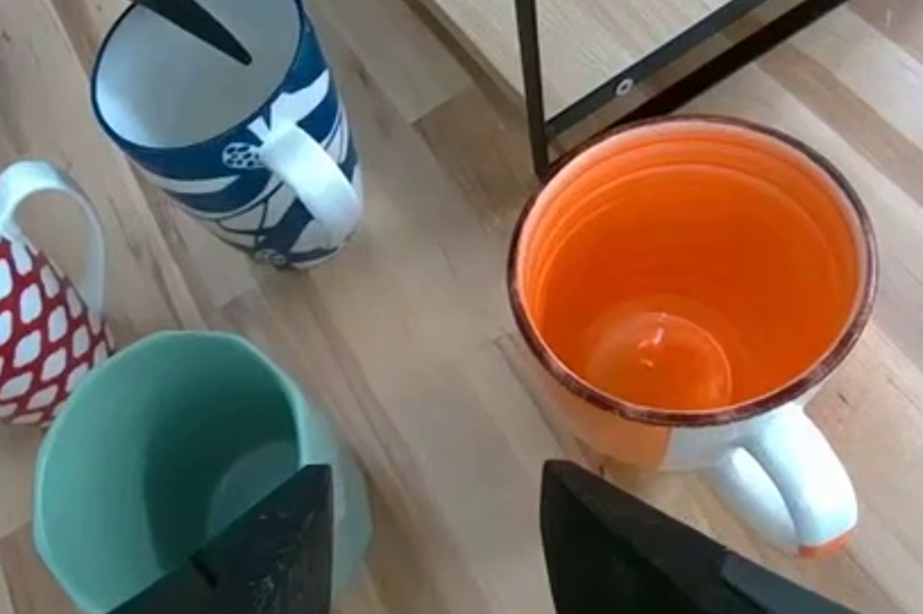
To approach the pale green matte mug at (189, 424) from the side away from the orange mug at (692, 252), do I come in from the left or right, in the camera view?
left
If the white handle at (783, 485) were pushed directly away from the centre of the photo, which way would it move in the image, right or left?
right
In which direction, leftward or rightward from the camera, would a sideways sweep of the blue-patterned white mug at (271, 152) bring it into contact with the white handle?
rightward
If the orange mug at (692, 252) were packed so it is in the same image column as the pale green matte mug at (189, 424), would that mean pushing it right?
no
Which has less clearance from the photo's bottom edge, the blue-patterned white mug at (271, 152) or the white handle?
the white handle
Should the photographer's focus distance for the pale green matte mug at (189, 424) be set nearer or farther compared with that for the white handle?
farther
